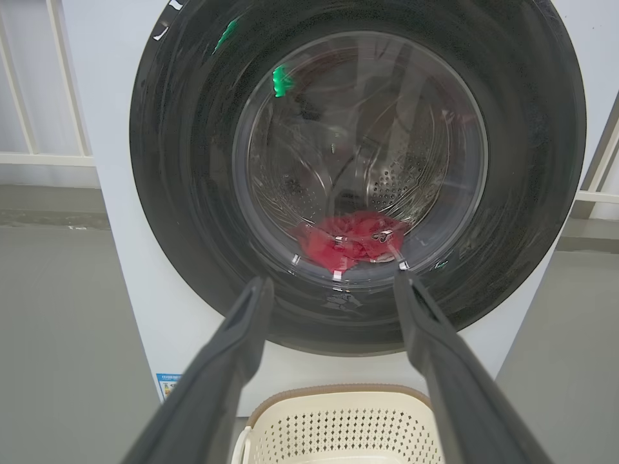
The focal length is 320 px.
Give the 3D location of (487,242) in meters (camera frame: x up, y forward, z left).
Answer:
(-0.013, 0.365, -0.213)

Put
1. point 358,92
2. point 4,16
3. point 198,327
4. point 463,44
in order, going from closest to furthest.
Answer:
point 463,44 → point 358,92 → point 198,327 → point 4,16

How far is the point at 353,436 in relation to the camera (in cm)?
50.9

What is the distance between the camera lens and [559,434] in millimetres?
537

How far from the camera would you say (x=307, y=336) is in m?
0.422

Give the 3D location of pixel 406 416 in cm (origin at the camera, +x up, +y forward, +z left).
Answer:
(-28.5, 48.1, -14.9)

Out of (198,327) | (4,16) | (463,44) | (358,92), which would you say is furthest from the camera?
(4,16)

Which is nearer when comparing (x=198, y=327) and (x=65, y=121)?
(x=198, y=327)

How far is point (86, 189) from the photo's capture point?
47.19 inches

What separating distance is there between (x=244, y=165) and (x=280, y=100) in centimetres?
8.4

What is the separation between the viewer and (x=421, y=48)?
0.949ft

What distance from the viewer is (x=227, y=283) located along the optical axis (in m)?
0.388

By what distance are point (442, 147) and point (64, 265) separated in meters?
1.023

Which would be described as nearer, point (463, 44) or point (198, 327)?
point (463, 44)

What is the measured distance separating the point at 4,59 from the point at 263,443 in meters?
1.216

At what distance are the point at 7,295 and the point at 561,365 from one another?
133.5 cm

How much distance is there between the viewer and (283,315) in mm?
412

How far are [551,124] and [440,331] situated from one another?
318 millimetres

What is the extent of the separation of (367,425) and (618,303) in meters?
0.952

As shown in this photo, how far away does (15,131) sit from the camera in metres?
1.034

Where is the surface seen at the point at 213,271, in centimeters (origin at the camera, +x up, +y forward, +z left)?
(-4.6, 38.0, 11.0)

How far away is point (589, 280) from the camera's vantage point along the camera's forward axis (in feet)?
3.251

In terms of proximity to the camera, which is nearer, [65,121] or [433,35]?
[433,35]
